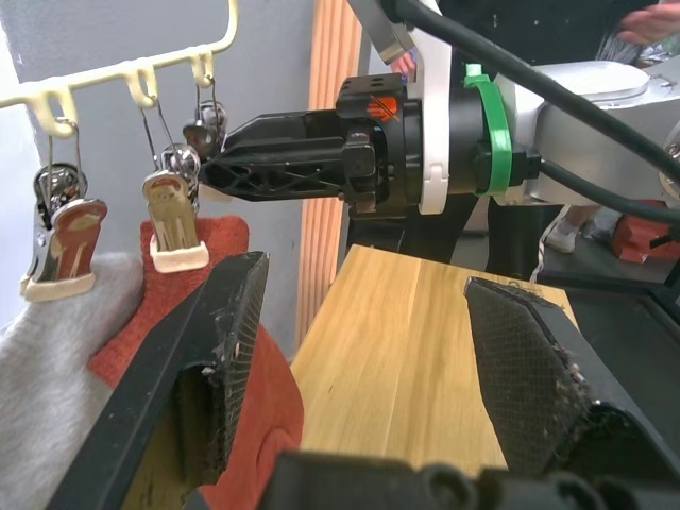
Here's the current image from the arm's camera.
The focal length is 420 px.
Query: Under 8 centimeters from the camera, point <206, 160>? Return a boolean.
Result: False
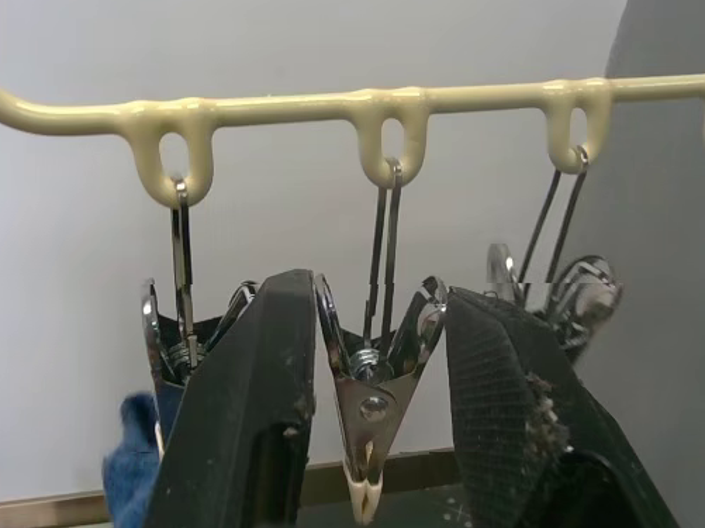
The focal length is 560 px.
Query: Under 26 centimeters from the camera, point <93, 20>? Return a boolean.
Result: False
